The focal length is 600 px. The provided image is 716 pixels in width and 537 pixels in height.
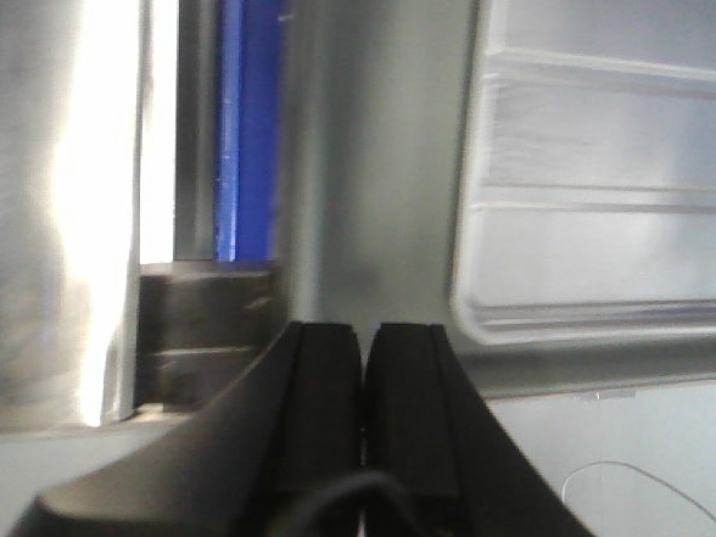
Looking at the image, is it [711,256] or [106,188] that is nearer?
[106,188]

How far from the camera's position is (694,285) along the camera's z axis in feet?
0.657

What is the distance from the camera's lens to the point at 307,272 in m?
0.153

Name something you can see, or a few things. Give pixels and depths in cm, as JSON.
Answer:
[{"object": "silver tray", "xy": [611, 167], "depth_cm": 19.2}]

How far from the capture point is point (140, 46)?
152mm

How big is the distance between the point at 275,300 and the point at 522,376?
0.261ft

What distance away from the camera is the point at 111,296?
15.5 centimetres

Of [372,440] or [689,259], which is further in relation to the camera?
[689,259]

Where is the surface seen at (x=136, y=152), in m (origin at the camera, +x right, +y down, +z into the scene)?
(-0.057, -0.030, 0.155)

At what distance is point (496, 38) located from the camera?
17.8 centimetres

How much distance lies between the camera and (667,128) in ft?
0.676

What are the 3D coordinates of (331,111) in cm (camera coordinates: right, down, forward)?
(-0.6, -3.8, 14.4)

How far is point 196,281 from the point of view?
167 millimetres

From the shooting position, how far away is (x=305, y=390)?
0.089 m

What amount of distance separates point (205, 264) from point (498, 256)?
3.47 inches

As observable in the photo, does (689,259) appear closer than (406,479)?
No

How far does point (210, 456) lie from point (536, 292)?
0.147 metres
